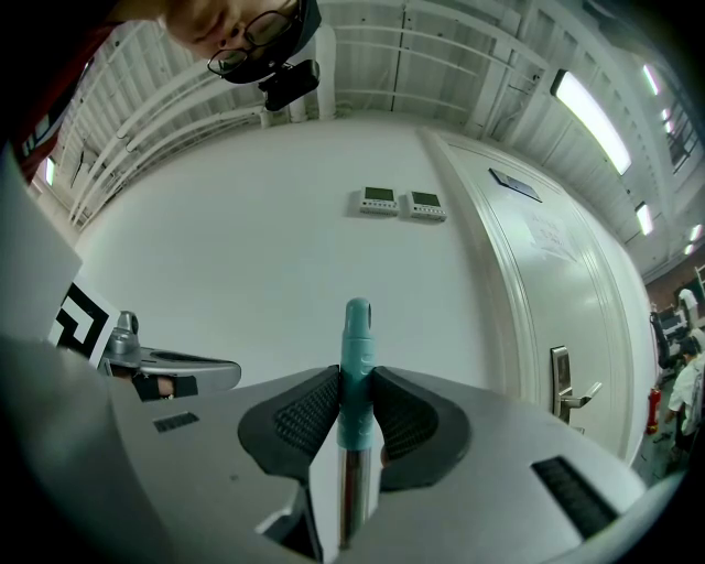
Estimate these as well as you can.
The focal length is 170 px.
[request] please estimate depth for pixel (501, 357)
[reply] About 21.6 centimeters.
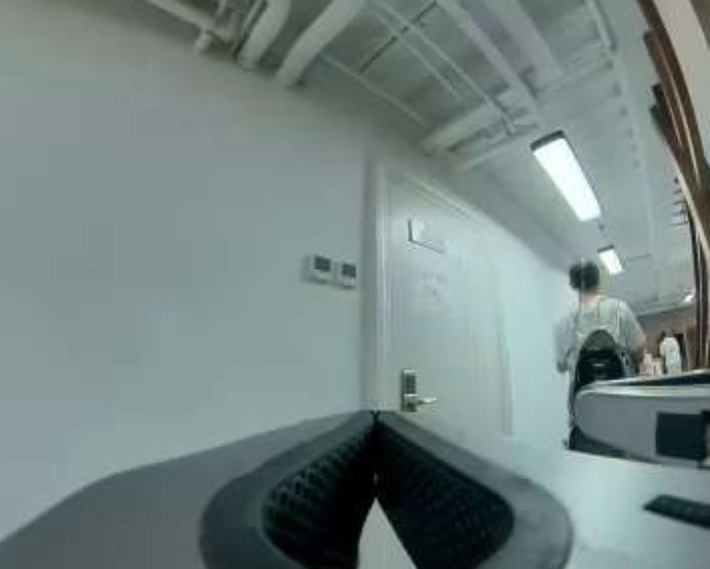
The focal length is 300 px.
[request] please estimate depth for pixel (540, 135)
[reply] About 147.9 centimeters.
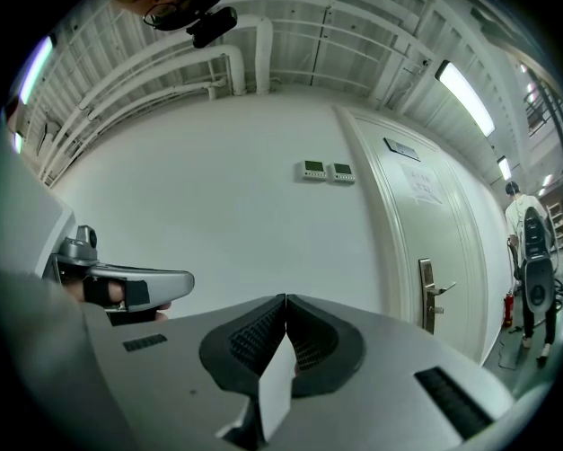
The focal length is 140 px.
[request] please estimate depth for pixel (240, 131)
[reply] About 54.1 centimeters.
